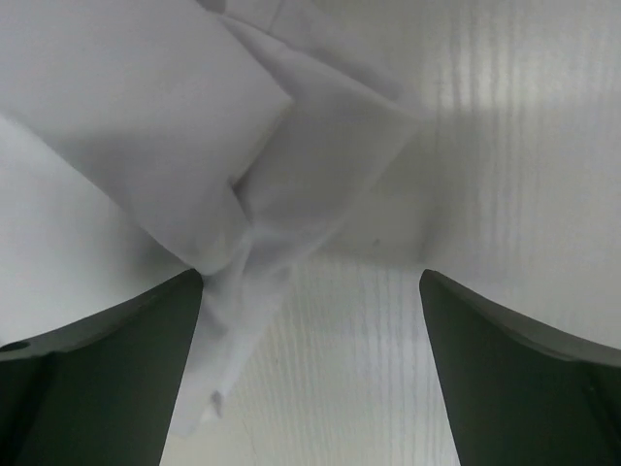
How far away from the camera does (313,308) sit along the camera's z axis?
0.18 metres

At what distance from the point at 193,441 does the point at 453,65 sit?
257mm

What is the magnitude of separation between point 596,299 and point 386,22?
0.14 metres

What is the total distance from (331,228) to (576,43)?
107mm

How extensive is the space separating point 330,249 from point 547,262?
3.57 inches

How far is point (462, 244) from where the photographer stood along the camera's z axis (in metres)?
0.16

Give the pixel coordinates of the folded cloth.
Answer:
(146,116)

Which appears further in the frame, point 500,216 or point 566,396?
point 500,216

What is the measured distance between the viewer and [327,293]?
0.590 feet

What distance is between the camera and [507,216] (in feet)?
0.49

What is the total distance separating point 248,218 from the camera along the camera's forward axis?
0.16 metres

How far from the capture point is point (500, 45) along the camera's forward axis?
0.422 ft

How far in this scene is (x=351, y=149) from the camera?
14.9 centimetres

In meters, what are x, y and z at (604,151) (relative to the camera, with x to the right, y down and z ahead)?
(0.106, -0.031, 0.136)

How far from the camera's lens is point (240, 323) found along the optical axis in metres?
0.19

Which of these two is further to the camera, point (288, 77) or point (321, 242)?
point (321, 242)

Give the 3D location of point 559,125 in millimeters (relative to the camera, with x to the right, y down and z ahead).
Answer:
(89, -40, 135)

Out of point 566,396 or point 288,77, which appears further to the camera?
point 288,77
